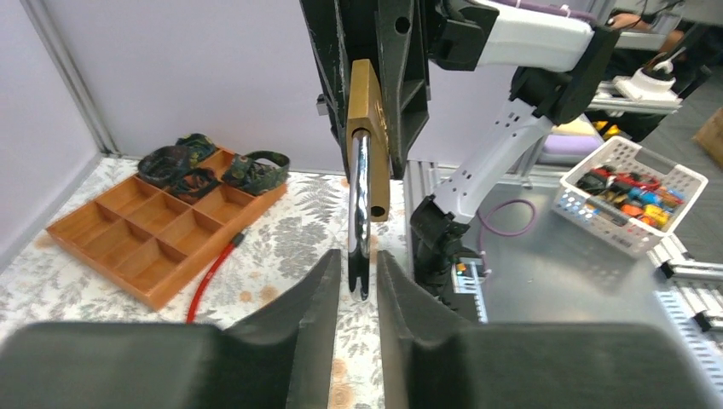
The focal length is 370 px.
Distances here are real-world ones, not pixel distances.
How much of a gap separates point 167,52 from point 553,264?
887 mm

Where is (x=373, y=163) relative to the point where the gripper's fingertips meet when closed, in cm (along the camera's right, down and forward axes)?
(0.7, -4.0, 2.1)

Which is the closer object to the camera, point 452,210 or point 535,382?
point 535,382

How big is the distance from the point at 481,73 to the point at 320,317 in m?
0.786

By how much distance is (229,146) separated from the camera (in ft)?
2.940

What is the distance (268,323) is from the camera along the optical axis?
0.074 m

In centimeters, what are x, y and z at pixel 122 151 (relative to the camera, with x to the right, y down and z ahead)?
(-60.8, -14.4, 91.6)

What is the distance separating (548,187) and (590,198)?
147 millimetres

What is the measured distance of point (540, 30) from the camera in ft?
1.257

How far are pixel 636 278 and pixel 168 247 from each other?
34.52 inches

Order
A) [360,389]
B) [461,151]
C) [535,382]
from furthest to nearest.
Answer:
[461,151] > [360,389] > [535,382]

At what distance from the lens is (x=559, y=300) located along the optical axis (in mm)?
655

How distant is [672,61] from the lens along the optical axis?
1.169 metres

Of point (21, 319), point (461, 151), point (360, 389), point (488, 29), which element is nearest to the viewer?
point (488, 29)

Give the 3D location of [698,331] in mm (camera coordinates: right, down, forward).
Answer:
(581, 212, 628)

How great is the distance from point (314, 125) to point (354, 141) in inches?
28.65

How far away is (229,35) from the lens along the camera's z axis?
28.35 inches

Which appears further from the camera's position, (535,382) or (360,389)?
(360,389)

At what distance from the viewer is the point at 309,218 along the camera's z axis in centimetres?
76.0

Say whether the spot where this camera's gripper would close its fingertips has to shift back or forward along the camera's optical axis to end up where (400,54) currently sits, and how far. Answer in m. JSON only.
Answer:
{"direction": "forward", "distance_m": 0.043}

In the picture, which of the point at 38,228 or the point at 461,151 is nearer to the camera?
the point at 38,228

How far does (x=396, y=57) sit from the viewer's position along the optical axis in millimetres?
192

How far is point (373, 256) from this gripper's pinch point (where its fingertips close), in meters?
0.548

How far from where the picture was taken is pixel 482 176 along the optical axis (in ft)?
1.778

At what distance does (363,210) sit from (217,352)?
0.107 metres

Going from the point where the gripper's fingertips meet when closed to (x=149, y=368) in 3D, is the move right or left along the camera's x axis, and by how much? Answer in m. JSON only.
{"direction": "left", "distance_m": 0.016}

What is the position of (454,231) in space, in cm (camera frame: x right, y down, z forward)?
(14.5, 3.6, 58.1)
